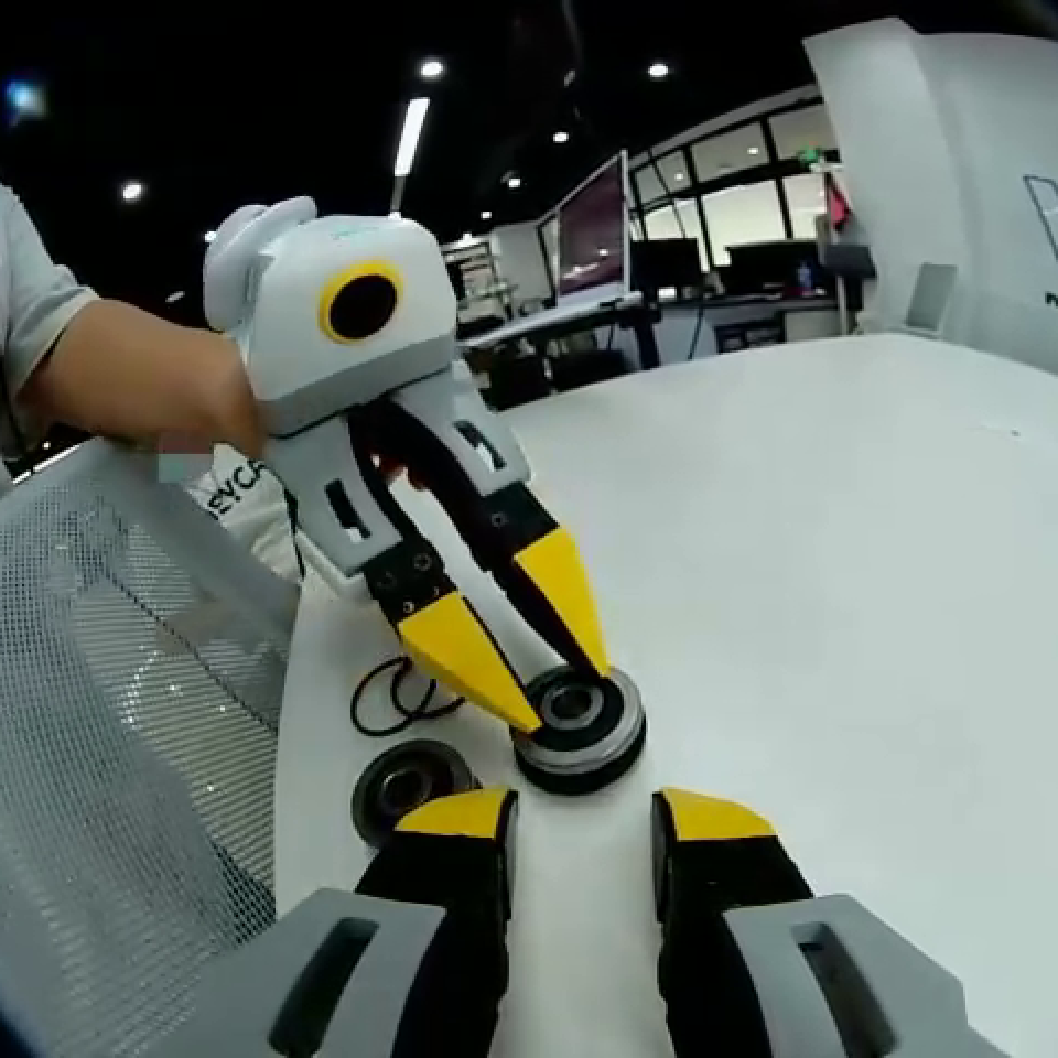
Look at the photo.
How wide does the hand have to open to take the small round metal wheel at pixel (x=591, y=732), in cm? Approximately 3.2 centimeters
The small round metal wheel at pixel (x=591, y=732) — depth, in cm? Approximately 12.7 centimeters
